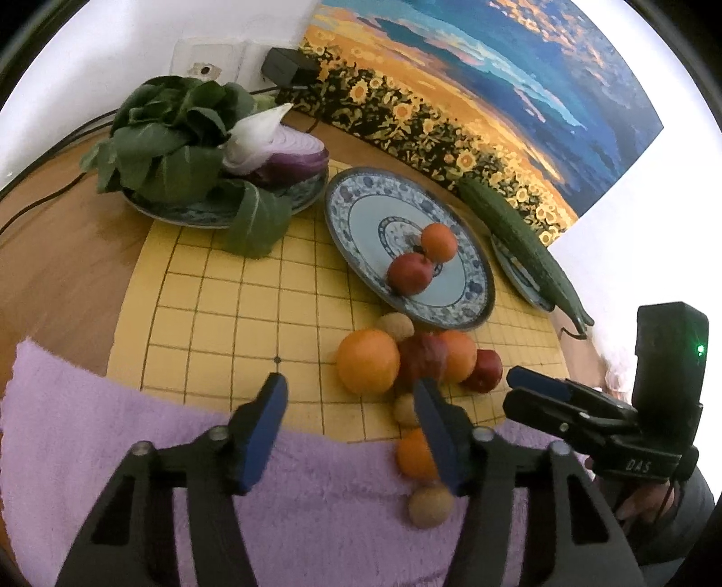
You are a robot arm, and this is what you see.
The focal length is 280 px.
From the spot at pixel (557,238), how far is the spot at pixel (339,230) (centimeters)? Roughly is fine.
Approximately 41 cm.
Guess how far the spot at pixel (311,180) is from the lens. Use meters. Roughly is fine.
Approximately 0.20 m.
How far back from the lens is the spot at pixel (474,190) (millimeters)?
Approximately 284 mm.
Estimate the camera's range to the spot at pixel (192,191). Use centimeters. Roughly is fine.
Approximately 12 cm.
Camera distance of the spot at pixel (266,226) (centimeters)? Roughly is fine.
Approximately 15 cm.
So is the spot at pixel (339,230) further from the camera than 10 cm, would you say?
Yes.
